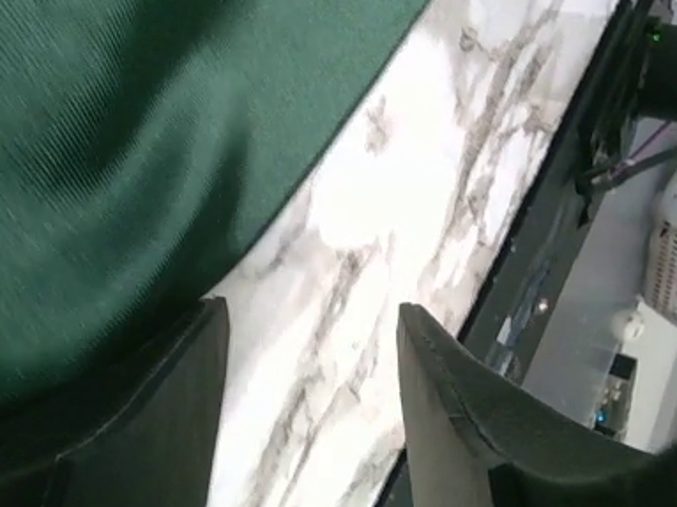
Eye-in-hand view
the cloth at 75,32 side relative to gripper (left/right): left
gripper approach offset of the cloth at 75,32: 0.8 cm
